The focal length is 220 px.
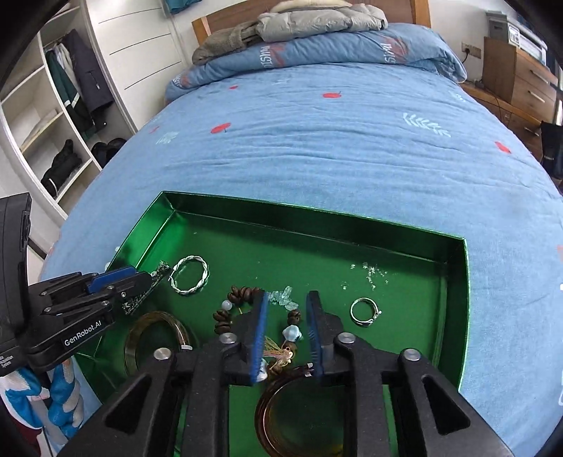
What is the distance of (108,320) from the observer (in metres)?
0.101

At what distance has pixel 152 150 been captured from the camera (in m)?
0.426

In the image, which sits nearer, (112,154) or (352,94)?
(352,94)

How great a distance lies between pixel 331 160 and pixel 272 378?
23.8 centimetres

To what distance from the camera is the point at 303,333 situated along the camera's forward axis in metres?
0.138

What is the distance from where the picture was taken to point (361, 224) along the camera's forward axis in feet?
0.492

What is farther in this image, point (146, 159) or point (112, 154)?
point (112, 154)

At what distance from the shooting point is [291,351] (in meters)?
0.124

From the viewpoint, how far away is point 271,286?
16.4 centimetres

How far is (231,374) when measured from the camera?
0.215 feet

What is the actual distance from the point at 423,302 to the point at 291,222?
123 mm

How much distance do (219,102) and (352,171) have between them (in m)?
0.531

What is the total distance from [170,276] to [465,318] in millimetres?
236

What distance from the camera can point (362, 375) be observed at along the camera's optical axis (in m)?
0.057

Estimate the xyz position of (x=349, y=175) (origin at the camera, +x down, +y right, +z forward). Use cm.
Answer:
(-7.2, 7.0, 22.9)

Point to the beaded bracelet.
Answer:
(244,294)

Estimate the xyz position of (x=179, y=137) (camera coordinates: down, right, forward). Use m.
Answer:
(-0.238, -0.250, 0.419)
